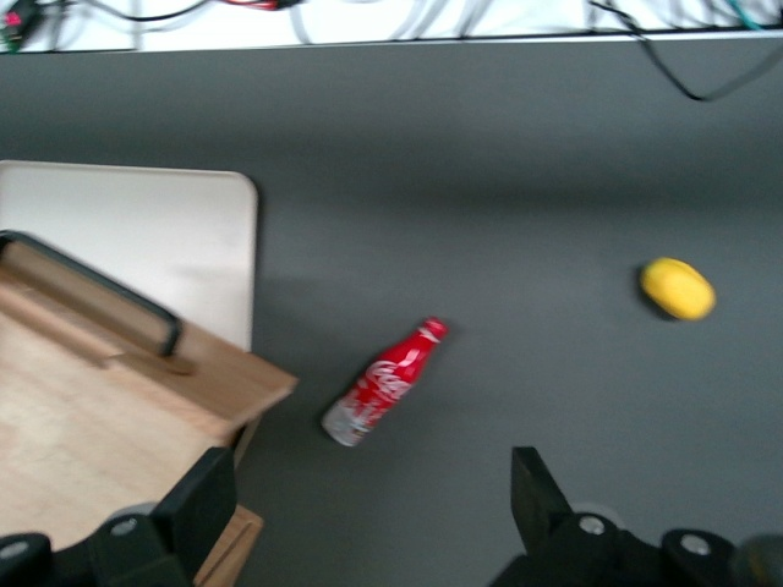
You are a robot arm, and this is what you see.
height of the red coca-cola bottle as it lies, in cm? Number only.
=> 5.0
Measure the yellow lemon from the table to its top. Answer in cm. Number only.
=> 4.4
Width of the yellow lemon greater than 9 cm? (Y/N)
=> N
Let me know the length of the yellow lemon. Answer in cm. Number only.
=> 8.2
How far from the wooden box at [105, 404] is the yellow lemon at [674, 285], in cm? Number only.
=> 58.2
